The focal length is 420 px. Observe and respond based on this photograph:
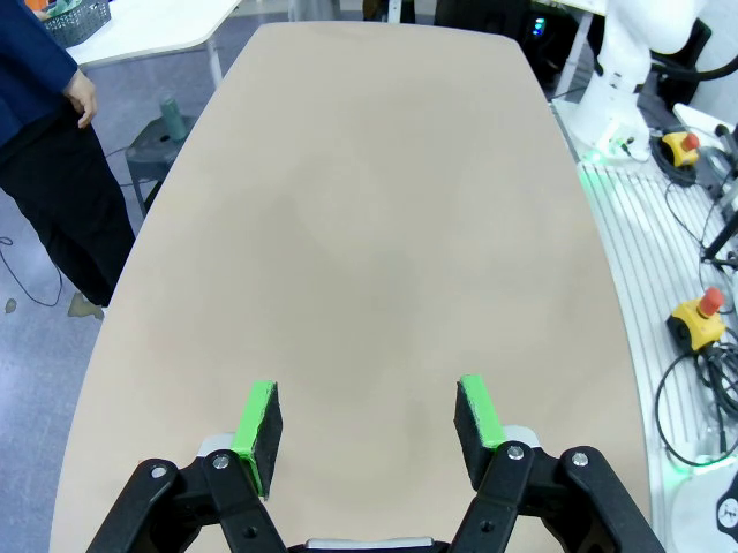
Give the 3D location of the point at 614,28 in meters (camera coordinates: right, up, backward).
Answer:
(0.485, 0.504, -0.611)

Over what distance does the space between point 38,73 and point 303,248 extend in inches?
26.29

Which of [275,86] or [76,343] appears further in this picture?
[76,343]

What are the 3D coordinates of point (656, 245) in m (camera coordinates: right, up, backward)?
(0.562, 0.074, -0.677)

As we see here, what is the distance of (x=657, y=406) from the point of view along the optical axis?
1.651 feet

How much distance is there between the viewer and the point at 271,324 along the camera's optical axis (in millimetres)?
418

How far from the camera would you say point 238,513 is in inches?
3.04

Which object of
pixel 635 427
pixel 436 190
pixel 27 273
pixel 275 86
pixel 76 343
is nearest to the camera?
pixel 635 427

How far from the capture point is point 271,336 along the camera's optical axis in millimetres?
410

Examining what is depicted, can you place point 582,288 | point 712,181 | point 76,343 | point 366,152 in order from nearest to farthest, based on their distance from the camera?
point 582,288
point 366,152
point 712,181
point 76,343

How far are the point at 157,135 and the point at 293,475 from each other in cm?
139.9

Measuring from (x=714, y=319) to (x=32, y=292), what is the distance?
2238mm

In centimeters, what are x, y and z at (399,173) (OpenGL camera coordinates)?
(4.2, 14.7, -54.2)

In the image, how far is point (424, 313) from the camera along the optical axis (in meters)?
0.428

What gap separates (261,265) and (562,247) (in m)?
0.363

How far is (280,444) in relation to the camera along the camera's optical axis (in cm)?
35.2

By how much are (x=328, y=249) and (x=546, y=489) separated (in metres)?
0.402

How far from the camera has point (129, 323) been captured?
0.413 metres

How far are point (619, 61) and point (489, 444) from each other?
856 mm

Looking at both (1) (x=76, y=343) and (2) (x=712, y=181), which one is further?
(1) (x=76, y=343)

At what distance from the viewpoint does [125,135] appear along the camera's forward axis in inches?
78.74

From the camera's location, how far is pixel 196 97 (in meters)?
2.167

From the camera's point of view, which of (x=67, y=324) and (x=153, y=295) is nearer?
(x=153, y=295)
